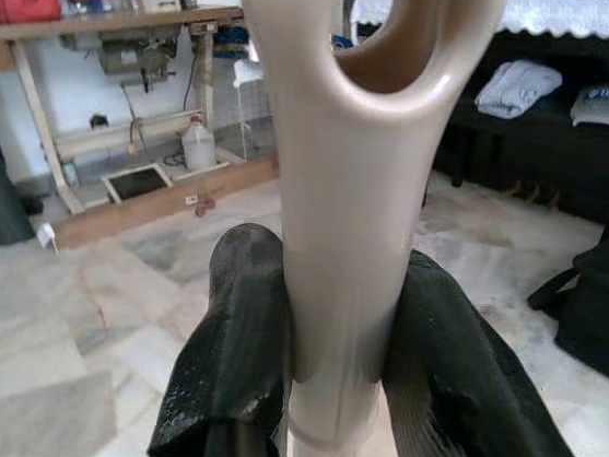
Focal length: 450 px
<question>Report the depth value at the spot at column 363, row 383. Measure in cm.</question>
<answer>9.1 cm</answer>
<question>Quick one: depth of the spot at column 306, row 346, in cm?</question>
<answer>8.0 cm</answer>
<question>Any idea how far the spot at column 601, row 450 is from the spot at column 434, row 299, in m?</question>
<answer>1.013 m</answer>
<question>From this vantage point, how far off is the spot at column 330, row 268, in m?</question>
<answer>0.068 m</answer>
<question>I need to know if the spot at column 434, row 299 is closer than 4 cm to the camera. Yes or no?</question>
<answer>no</answer>
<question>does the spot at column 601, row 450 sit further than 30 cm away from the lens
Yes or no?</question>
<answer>yes</answer>
